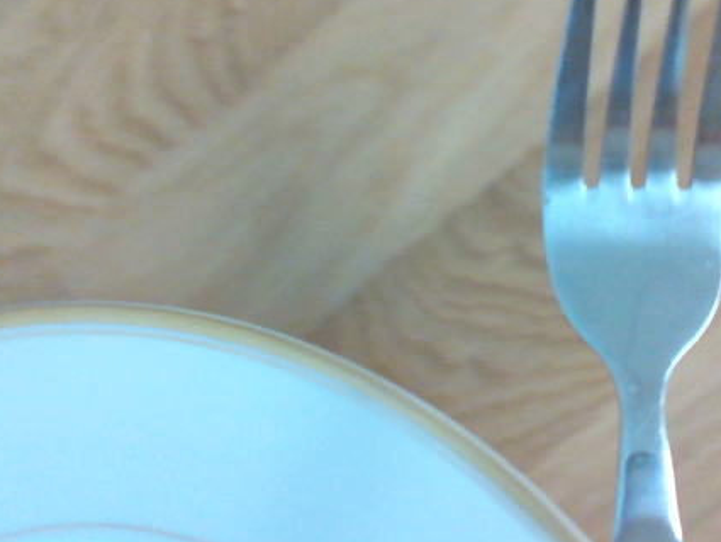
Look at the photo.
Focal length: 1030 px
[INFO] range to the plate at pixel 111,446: 20.7 cm
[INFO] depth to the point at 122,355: 20.4 cm
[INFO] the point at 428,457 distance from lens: 19.2 cm
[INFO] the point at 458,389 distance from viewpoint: 21.4 cm
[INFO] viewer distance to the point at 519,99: 21.9 cm
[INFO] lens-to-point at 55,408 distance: 20.8 cm
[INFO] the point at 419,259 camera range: 22.0 cm
